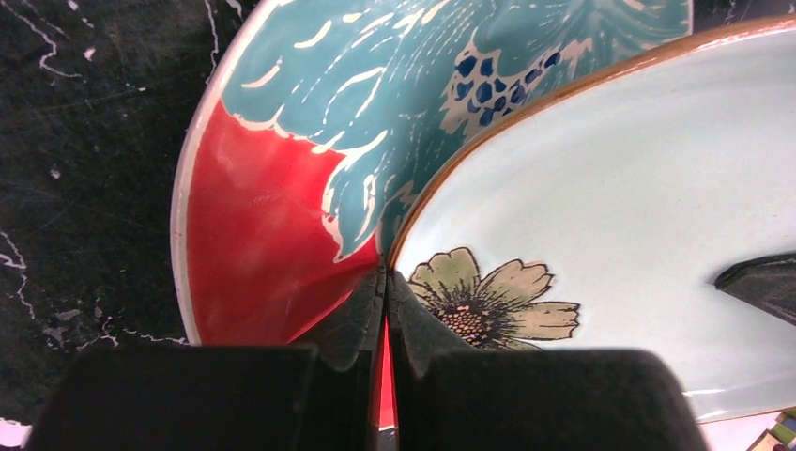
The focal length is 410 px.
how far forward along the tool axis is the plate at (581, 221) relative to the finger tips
11 mm

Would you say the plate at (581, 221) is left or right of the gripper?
Right

